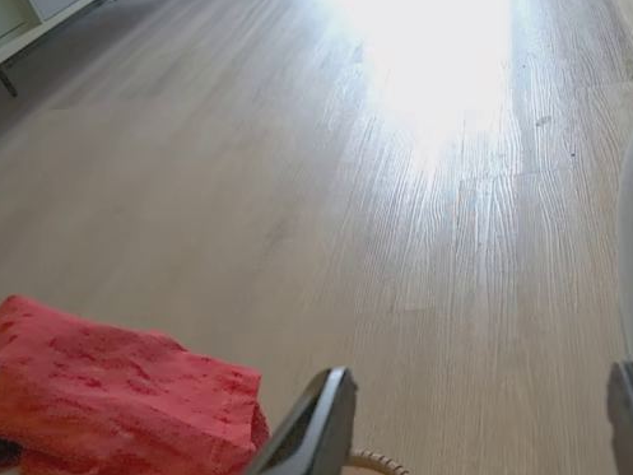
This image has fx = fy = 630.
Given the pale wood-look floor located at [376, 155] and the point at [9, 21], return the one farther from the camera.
the point at [9, 21]
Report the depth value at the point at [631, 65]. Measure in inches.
roughly 45.1 inches
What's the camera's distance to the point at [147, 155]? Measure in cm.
roughly 140.2 centimeters
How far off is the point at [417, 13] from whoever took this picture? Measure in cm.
roughly 170.4 centimeters
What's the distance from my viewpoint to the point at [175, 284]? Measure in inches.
roughly 38.9 inches
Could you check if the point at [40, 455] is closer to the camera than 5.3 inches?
no
